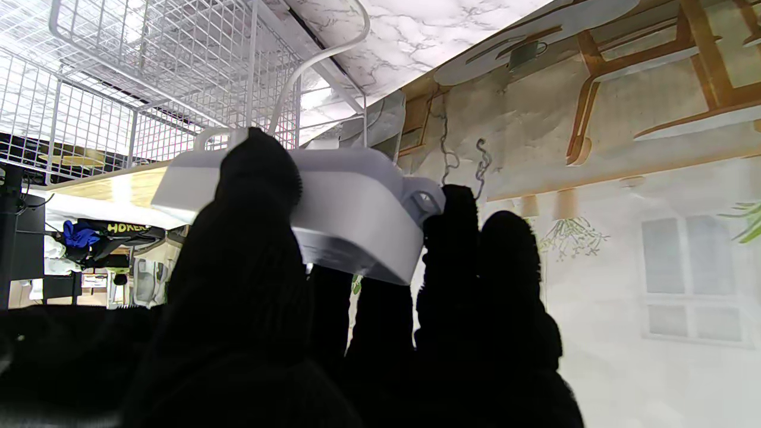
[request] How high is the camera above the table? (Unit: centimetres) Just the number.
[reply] 29.3
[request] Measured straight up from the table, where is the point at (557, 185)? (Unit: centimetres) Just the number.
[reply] 15.2
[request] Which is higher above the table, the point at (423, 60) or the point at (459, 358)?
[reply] point at (459, 358)
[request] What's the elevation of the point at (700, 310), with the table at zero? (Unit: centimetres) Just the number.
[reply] 33.6
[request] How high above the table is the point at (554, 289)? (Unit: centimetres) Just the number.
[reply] 31.7
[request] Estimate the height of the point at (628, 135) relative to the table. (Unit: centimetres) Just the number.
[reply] 9.4
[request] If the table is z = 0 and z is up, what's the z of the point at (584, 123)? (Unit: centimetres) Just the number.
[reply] 5.3
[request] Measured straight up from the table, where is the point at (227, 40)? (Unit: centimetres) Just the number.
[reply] 0.0
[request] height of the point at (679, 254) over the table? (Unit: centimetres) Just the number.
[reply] 27.0
